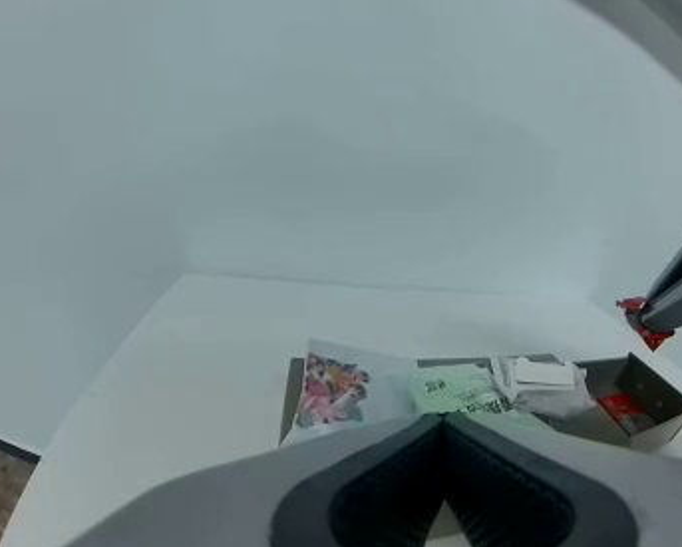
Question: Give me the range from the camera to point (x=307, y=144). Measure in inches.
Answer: ~16.5 in.

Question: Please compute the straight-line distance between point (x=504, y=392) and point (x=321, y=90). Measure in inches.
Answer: ~16.7 in.

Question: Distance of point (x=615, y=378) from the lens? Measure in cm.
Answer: ~25.4 cm.

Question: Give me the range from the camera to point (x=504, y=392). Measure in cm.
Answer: ~19.5 cm.

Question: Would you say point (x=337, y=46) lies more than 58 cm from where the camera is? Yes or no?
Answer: No.

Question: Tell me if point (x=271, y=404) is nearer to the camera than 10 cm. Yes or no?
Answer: No.

